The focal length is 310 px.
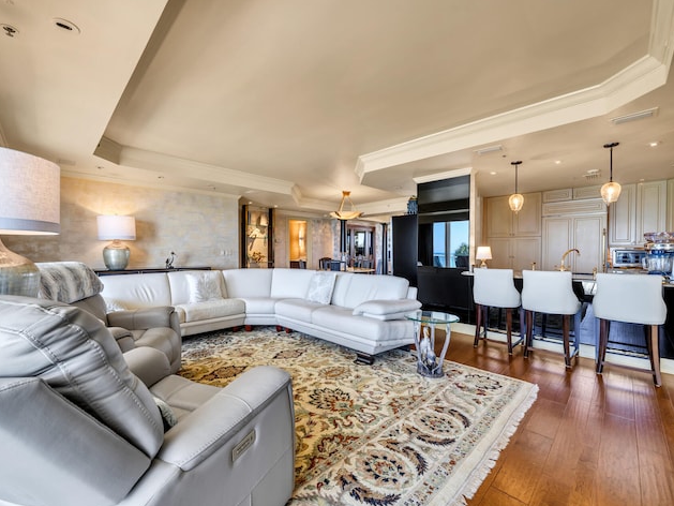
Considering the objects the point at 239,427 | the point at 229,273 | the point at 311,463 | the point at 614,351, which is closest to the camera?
the point at 239,427

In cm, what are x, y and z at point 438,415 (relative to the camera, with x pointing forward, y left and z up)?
(207, -68, -109)

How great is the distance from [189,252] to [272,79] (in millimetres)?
4365

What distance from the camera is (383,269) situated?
11289 millimetres

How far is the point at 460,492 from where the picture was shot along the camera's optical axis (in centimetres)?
143

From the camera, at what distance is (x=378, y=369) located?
111 inches

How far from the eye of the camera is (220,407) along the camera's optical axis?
1.02 m

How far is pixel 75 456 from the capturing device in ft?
2.08

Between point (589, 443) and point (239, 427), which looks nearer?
point (239, 427)

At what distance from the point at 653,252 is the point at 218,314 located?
5.08m

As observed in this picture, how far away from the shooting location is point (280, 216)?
8.86 metres

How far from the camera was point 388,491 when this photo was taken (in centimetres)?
143

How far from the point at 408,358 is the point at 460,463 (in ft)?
4.87

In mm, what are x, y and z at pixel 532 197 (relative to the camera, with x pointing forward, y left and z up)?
(6802, -4296, 1216)

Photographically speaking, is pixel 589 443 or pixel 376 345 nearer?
pixel 589 443

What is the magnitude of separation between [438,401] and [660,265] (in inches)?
126

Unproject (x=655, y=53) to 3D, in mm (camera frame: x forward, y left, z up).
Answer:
(2273, -2333, 1466)

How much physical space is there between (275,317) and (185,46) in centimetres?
297

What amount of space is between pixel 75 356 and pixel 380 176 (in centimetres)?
487

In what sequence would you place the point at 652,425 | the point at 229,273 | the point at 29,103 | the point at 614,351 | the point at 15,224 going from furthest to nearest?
the point at 229,273
the point at 614,351
the point at 29,103
the point at 652,425
the point at 15,224

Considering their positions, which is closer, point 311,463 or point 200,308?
point 311,463

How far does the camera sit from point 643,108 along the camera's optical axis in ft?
9.01

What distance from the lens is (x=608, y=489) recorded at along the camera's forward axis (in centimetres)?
146
